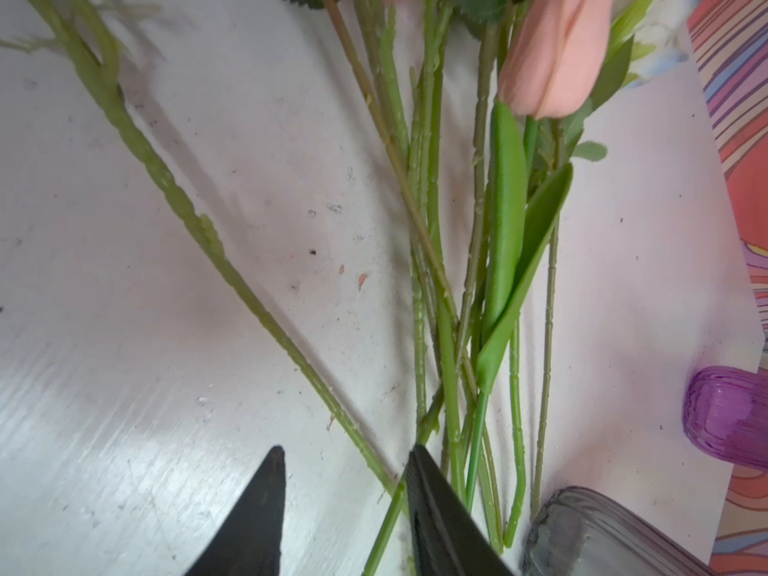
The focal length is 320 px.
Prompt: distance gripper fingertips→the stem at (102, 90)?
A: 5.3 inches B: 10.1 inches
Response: A: 5.3 inches

